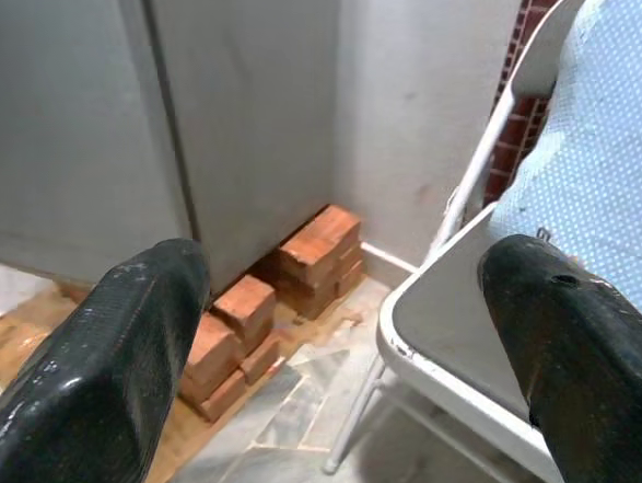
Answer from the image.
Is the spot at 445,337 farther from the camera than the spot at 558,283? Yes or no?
yes
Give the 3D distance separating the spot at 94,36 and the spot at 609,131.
55.2 centimetres
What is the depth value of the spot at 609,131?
44.7 centimetres
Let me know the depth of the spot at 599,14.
45.9 centimetres
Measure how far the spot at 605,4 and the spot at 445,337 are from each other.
38.4 centimetres
